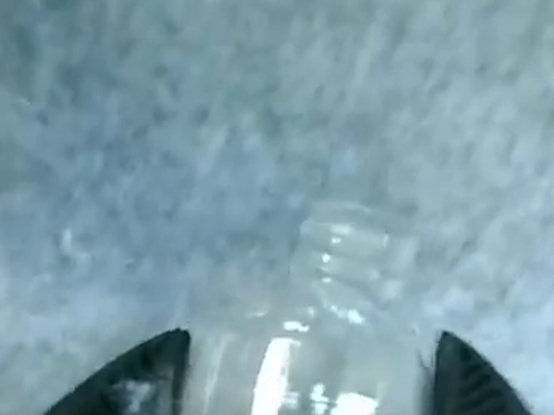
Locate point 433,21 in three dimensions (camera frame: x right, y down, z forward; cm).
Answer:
(2.7, -3.2, 11.7)

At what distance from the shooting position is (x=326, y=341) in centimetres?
12.6

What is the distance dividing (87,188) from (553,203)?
0.086 m

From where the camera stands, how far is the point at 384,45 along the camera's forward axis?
11.8 centimetres

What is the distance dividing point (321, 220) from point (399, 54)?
3.2cm

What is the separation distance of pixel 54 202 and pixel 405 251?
0.217ft

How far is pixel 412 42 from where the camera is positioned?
118 millimetres

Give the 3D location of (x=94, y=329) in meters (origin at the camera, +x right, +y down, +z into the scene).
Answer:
(-0.036, 0.024, 0.130)

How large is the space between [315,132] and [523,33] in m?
0.039

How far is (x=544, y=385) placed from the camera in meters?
0.136

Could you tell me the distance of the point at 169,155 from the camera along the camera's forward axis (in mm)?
121

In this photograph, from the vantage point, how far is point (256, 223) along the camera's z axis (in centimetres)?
12.5

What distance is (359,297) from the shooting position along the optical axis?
0.421 ft

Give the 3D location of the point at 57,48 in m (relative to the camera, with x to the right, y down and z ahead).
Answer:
(-0.038, -0.027, 0.116)

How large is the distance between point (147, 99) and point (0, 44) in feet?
0.086

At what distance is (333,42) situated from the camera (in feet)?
0.385

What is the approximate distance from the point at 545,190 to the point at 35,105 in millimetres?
93

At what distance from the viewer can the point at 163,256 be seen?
126 millimetres
